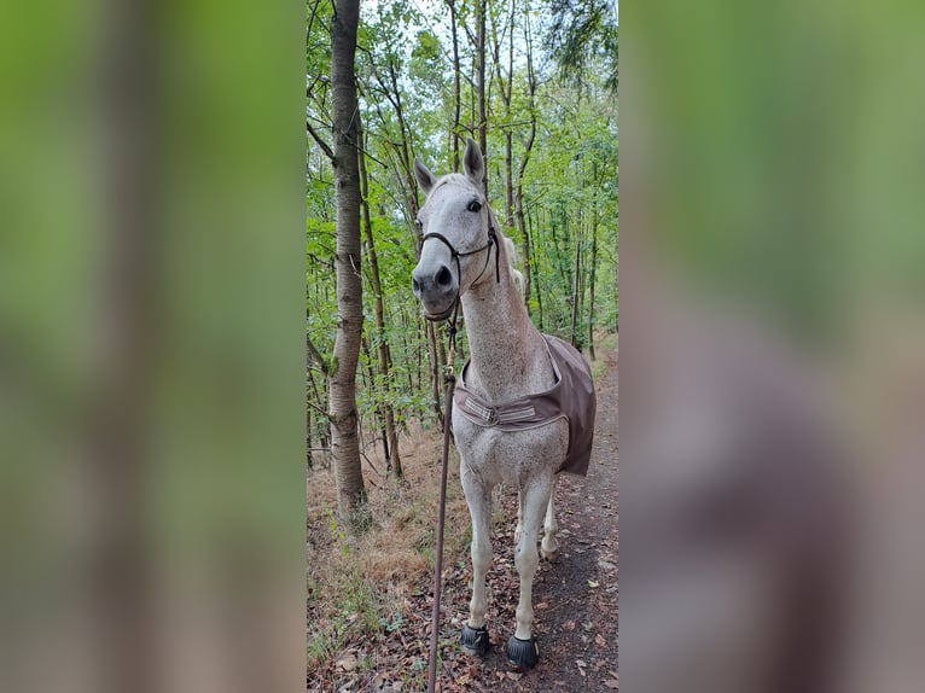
1. If I'm looking through this camera, how far away is the brown saddle cover? Tell me briefly.
Its depth is about 189.9 cm.
2. Please give distance of the brown saddle cover seen at 545,405 from the gray horse seen at 500,389. Tell me briefly.
About 19.1 cm, straight-line.
3. Depth of the gray horse from the viewer? Tell me briefly.
Maybe 189.1 cm.
